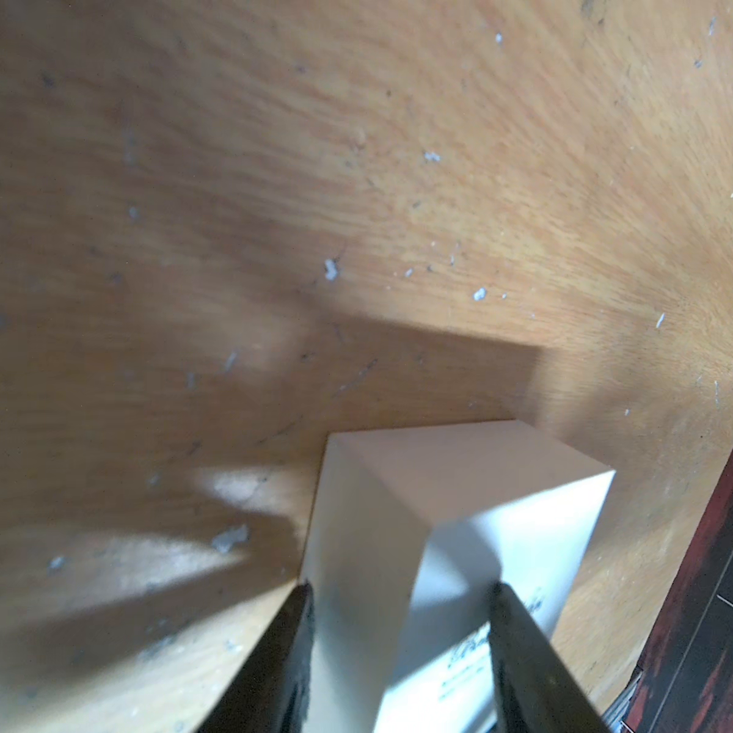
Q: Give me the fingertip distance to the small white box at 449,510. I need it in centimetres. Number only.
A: 3
